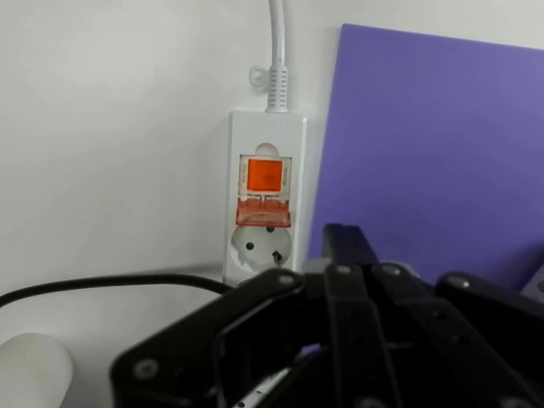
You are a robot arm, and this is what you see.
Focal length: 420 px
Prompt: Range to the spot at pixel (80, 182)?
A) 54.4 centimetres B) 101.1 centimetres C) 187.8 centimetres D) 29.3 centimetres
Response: D) 29.3 centimetres

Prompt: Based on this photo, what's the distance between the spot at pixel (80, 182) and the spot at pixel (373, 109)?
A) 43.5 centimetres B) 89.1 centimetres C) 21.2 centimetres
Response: C) 21.2 centimetres

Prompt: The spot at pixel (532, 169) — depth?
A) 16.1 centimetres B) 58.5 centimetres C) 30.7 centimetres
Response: C) 30.7 centimetres

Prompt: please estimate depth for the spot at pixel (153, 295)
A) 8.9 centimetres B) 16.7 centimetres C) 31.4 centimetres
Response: C) 31.4 centimetres

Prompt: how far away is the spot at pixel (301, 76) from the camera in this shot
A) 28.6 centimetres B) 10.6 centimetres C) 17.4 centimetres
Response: A) 28.6 centimetres

